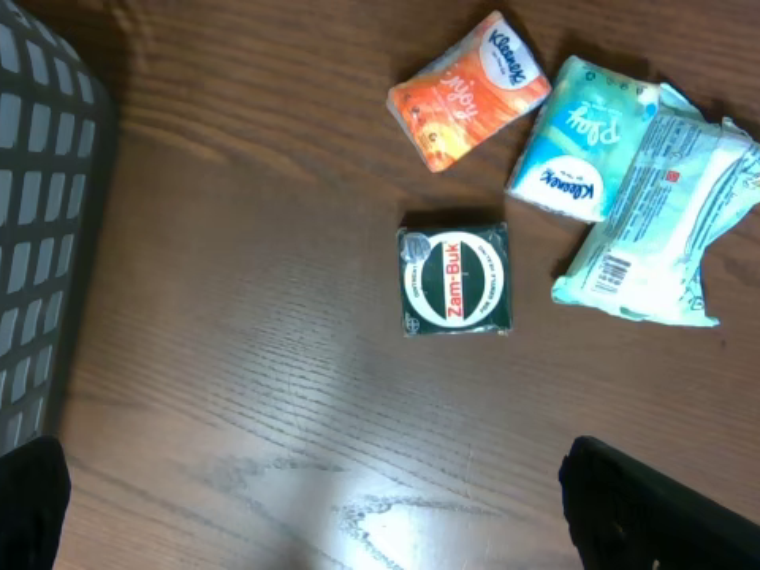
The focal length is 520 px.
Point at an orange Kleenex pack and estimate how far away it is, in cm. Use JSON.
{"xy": [483, 86], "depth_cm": 26.8}
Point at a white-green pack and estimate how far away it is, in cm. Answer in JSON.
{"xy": [705, 173], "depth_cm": 25.3}
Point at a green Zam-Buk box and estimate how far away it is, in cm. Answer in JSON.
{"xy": [455, 260], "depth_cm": 29.3}
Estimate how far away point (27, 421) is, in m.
0.32
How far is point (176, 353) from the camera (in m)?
0.36
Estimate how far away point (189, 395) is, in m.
0.36
